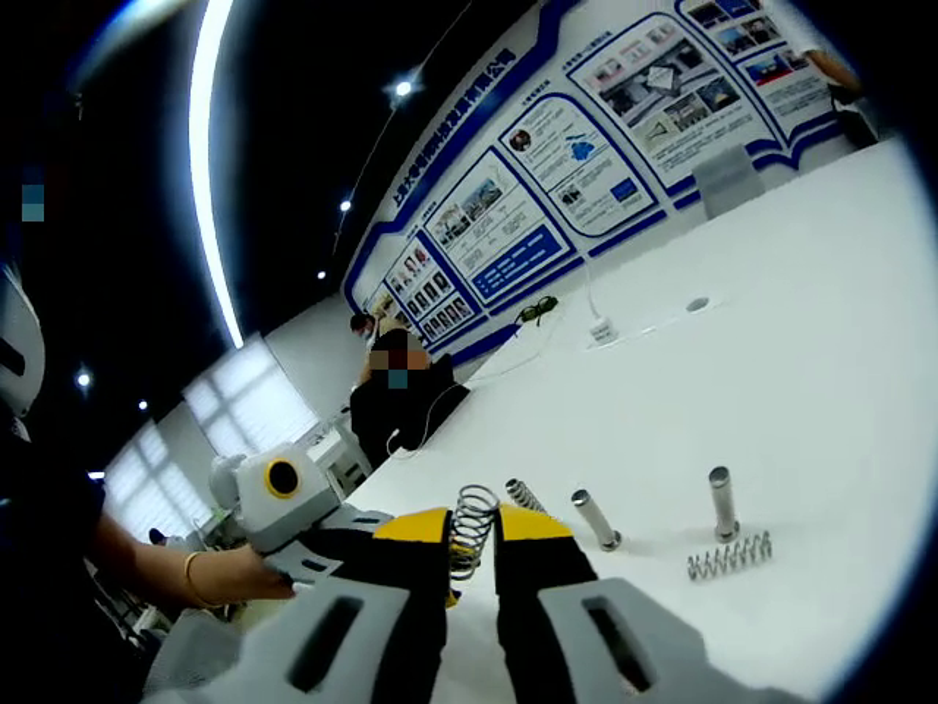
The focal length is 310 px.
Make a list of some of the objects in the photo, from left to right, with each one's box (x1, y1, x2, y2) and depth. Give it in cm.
- blue white wall poster: [387, 238, 475, 342]; 352.6 cm
- blue white wall poster: [426, 151, 570, 302]; 249.7 cm
- blue white wall poster: [501, 95, 657, 236]; 178.2 cm
- black glasses: [514, 296, 558, 327]; 107.3 cm
- silver metal pin: [572, 490, 621, 551]; 17.2 cm
- white power adapter: [589, 317, 618, 346]; 48.0 cm

